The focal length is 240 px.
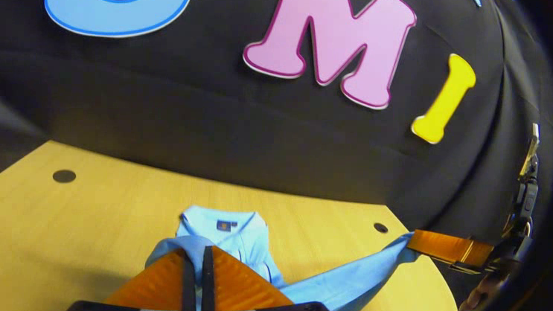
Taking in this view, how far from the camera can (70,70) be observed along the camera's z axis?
0.946 feet

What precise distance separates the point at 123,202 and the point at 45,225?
0.544 feet

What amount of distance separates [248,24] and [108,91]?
295 millimetres

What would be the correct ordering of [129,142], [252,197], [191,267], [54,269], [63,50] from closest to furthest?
[191,267] < [54,269] < [63,50] < [129,142] < [252,197]

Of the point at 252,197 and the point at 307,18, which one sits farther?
the point at 252,197

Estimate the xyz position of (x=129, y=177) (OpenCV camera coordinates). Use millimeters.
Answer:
(-319, 61, 449)

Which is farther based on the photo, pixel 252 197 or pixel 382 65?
pixel 252 197

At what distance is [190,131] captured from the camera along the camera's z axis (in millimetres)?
447

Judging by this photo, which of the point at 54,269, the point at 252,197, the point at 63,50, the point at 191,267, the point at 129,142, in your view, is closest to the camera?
the point at 191,267

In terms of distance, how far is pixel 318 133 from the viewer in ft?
1.66

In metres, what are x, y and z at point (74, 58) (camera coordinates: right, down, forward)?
(-0.347, -0.202, 0.275)

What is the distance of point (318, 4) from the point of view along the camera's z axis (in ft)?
1.14

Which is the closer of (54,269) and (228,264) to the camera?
(228,264)

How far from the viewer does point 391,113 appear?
53.0 centimetres

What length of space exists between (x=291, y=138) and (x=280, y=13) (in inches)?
10.93

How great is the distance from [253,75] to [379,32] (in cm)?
30.0

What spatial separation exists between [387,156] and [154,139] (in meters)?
0.59

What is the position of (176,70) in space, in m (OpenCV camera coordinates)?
(-0.164, -0.167, 0.355)

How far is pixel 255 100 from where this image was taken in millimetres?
428

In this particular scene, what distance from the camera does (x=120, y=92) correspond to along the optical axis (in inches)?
13.98

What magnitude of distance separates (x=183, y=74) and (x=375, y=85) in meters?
0.40

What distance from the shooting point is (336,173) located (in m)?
0.60

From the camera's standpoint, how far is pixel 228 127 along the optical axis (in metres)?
0.46
